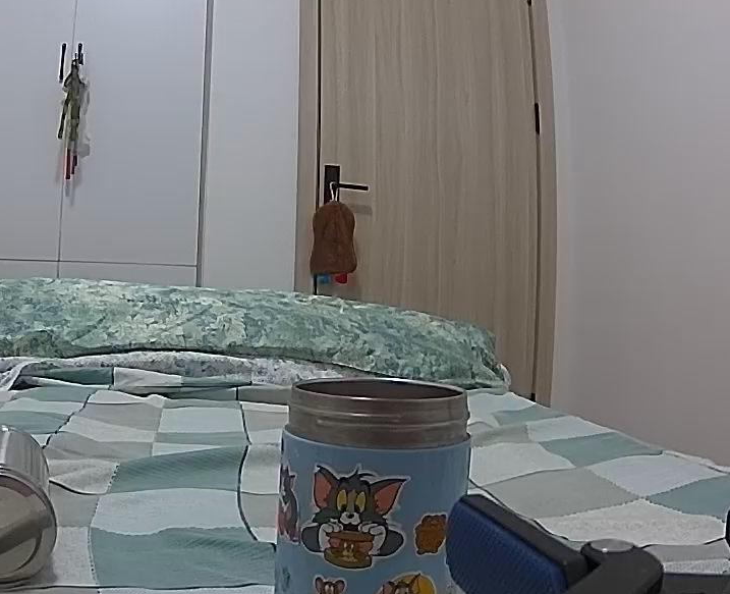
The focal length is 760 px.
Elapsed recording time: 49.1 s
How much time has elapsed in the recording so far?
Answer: The elapsed recording time is 49.1 seconds.
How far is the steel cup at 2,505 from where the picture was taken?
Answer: 32.8 cm
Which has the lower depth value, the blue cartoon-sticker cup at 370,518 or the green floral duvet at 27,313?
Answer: The blue cartoon-sticker cup
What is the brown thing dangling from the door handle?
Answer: It looks like a small brown fabric bag or pouch hanging by a loop.
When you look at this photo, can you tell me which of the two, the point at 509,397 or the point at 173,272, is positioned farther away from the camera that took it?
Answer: The point at 173,272
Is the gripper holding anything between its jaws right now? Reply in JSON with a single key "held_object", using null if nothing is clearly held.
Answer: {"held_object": null}
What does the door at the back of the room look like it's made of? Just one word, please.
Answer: Wood
